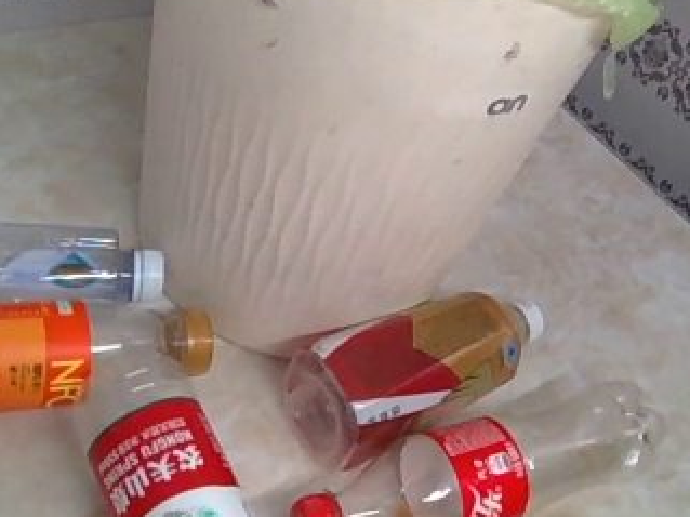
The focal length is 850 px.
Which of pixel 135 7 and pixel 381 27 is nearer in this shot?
pixel 381 27

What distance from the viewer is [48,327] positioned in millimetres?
454

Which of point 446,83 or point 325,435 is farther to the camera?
point 325,435

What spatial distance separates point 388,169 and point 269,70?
0.077m

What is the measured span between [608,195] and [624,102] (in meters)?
0.163

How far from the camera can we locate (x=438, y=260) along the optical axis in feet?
1.679

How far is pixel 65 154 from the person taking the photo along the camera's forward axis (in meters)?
0.621

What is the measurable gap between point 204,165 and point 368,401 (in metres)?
0.156

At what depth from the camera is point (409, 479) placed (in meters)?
0.474

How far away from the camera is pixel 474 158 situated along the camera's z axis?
431mm

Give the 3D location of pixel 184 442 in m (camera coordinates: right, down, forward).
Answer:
(-0.078, 0.089, 0.429)

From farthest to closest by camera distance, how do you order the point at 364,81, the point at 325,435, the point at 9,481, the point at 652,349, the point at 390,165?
the point at 652,349 → the point at 325,435 → the point at 9,481 → the point at 390,165 → the point at 364,81

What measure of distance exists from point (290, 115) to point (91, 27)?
0.405 meters

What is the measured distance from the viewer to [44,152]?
0.617m

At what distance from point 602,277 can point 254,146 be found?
15.07 inches

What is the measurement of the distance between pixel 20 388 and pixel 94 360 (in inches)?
1.52

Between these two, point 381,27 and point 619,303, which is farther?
point 619,303

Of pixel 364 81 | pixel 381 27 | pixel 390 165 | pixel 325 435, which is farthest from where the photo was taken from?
pixel 325 435

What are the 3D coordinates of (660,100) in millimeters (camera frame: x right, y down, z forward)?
(325, -162, 855)

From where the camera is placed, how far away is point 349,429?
0.475 m

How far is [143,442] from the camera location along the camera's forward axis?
1.398ft

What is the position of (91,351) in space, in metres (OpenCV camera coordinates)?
(-0.135, 0.049, 0.464)

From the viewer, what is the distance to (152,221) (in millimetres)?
538
